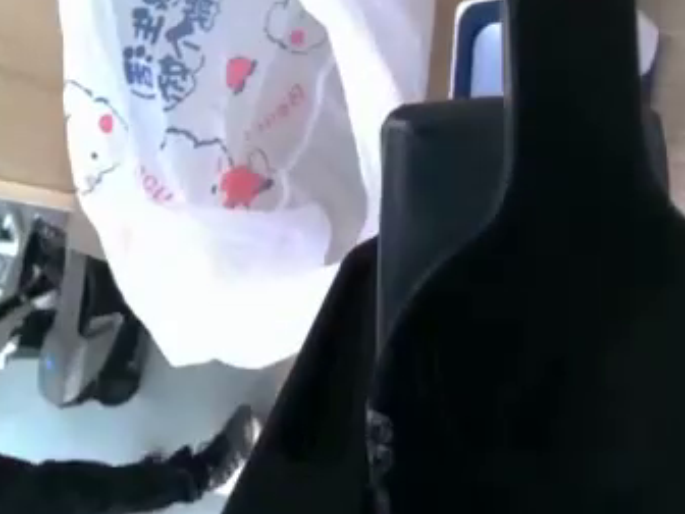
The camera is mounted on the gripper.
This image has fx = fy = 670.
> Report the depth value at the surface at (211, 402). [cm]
176.6 cm.
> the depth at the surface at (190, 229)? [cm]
49.2 cm.
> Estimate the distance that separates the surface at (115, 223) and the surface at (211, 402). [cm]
138.1 cm.
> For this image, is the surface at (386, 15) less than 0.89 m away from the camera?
Yes.
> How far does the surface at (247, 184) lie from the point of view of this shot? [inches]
22.7 in.
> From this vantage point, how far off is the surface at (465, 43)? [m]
0.375 m.
